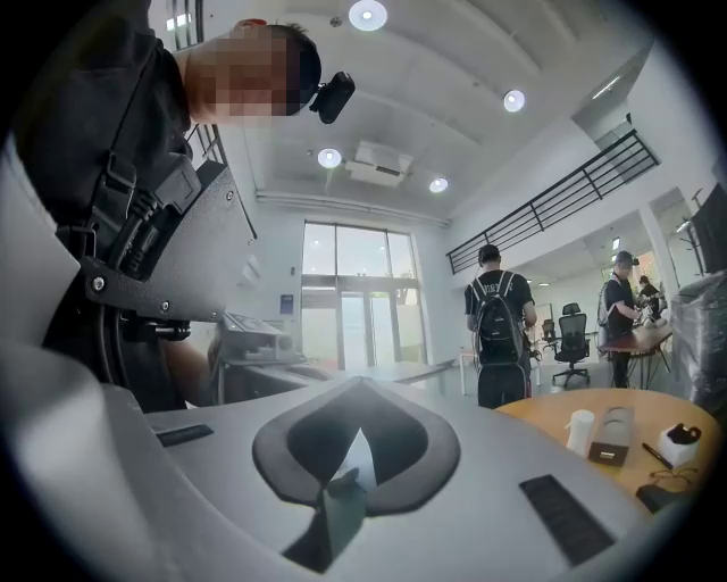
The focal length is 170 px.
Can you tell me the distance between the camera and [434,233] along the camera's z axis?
806.7cm

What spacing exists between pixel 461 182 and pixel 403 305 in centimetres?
613.1

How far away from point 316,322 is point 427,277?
196.97 inches

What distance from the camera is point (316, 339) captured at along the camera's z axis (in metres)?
5.596

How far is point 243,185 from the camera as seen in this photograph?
406.5 centimetres

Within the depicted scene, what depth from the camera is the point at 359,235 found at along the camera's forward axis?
712.4cm

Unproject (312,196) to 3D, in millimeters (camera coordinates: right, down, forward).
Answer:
(-1896, -3549, 5943)

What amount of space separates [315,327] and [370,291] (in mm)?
2517

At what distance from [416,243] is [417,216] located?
1301 millimetres

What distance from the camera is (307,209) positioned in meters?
6.370

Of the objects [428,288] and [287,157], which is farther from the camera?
[428,288]

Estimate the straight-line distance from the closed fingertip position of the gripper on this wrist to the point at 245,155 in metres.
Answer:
6.375

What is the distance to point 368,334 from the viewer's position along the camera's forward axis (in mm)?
6208

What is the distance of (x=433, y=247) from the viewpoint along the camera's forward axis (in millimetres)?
7808

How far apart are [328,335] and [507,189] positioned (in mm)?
8398

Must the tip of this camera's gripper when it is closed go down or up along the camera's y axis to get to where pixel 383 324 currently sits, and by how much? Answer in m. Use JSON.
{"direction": "down", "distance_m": 1.334}

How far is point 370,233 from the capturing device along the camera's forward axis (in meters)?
7.357

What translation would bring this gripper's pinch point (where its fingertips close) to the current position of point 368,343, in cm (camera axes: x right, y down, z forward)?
(23.0, 197.8, 601.6)

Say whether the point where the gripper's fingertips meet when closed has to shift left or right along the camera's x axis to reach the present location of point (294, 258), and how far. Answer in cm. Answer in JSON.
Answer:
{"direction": "left", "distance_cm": 236.7}

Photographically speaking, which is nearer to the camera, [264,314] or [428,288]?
[264,314]

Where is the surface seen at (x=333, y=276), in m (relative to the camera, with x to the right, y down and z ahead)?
(-1.090, -0.449, 6.317)

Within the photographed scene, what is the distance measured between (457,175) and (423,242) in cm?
341.4

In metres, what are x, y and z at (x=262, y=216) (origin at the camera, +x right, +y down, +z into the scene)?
(-3.753, -2.726, 5.642)

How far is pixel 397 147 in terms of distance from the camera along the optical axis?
203.14 inches
